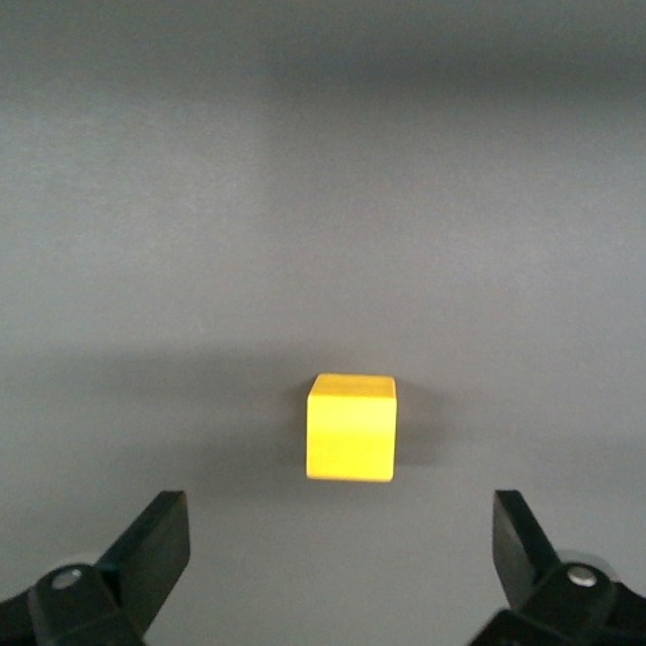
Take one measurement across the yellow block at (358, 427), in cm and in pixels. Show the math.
Actual span ≈ 4.7 cm
Opposite edges: (307, 426), (395, 429)
Span in the image = √((395 - 307)² + (429 - 426)²) = 88 px
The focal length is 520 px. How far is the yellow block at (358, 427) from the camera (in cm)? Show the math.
Distance = focal length · actual span / span in the image = 520 · 4.7 / 88 = 27.8 cm
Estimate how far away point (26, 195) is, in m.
0.328
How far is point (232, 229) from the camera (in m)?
0.329
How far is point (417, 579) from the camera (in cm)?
36.0
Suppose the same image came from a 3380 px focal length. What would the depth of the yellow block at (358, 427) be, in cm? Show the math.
Distance = focal length · actual span / span in the image = 3380 · 4.7 / 88 = 180.5 cm
